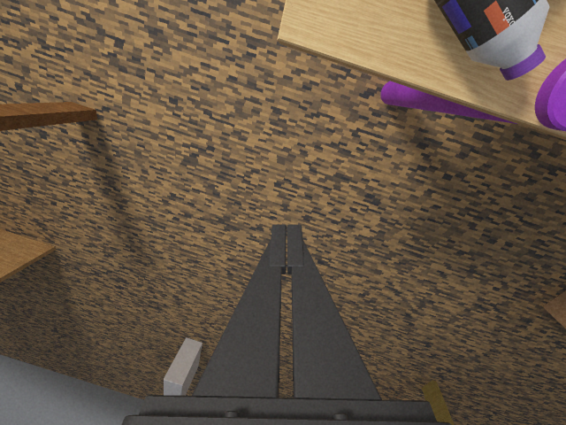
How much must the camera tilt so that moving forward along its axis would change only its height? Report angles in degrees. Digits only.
30
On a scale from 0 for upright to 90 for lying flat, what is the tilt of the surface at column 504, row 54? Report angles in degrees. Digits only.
38
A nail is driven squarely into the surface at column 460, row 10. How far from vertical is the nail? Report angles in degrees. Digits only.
63
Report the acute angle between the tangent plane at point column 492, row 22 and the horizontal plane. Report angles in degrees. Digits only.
35
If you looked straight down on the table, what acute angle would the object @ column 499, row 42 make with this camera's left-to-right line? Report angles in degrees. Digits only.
43
